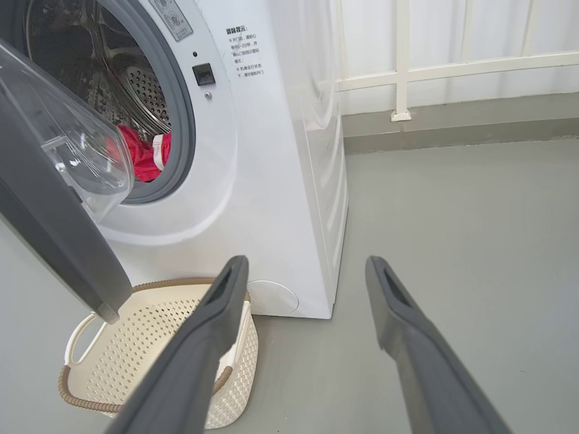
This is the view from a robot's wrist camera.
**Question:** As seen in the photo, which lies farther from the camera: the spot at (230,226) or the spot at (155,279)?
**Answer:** Of the spot at (230,226) and the spot at (155,279), the one with the larger depth is the spot at (155,279).

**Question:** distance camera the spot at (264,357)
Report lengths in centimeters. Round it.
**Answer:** Along the camera's viewing axis, the spot at (264,357) is 54 cm out.

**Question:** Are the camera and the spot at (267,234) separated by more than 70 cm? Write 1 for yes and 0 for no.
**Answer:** 0

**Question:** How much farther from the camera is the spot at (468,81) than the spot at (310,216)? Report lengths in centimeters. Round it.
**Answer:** From the viewpoint, the spot at (468,81) is farther than the spot at (310,216) by approximately 75 cm.

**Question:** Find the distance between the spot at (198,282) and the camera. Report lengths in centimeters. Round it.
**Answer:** The camera depth at the spot at (198,282) is 55 cm.

